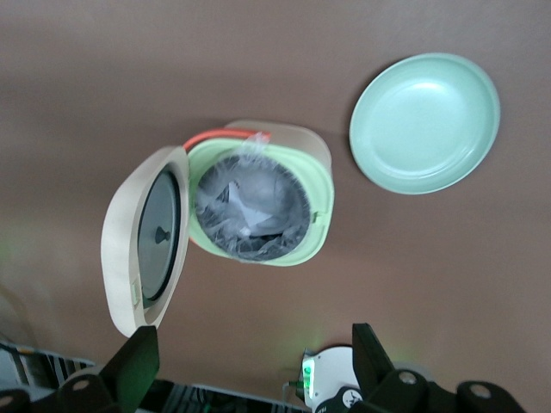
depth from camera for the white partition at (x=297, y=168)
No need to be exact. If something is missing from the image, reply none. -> none
